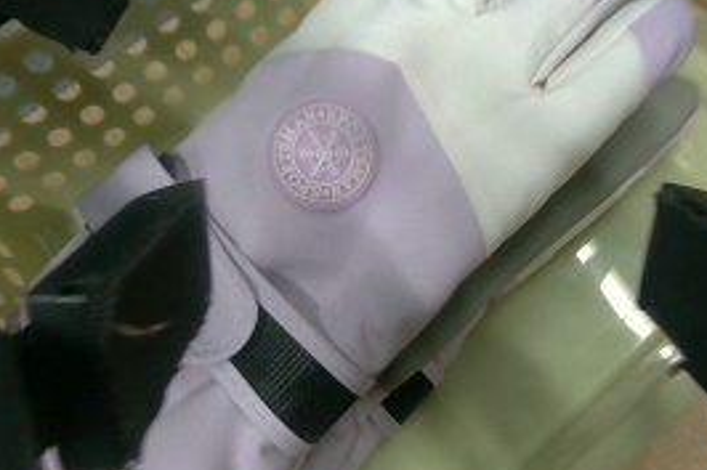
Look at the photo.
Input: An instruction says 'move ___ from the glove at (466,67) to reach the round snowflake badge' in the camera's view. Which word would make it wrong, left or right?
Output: Right
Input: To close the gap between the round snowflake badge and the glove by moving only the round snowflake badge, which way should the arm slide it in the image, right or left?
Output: Right
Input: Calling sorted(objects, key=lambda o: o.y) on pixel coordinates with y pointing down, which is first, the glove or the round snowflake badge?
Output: The glove
